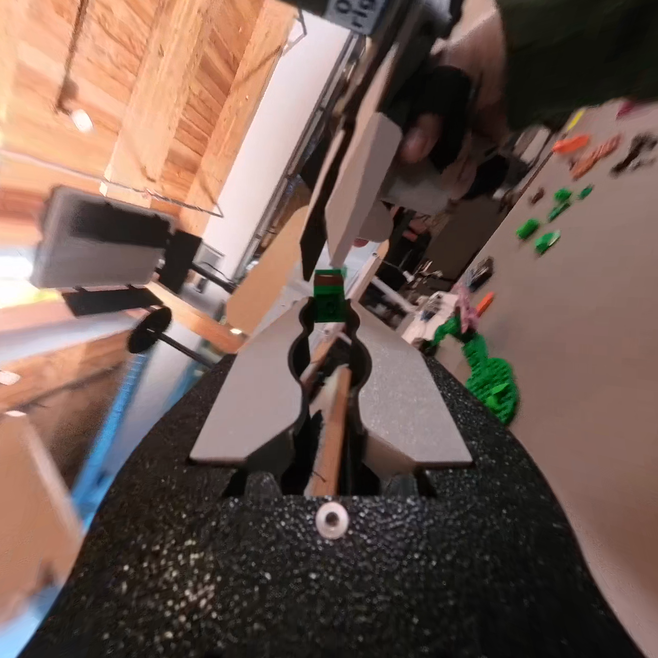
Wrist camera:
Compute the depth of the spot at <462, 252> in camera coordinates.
25 inches
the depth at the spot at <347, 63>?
136 inches
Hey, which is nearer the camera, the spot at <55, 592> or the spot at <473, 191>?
The spot at <473, 191>
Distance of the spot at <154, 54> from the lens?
95 inches
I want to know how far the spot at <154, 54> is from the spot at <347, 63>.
88 inches
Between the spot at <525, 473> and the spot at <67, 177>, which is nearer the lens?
The spot at <525, 473>
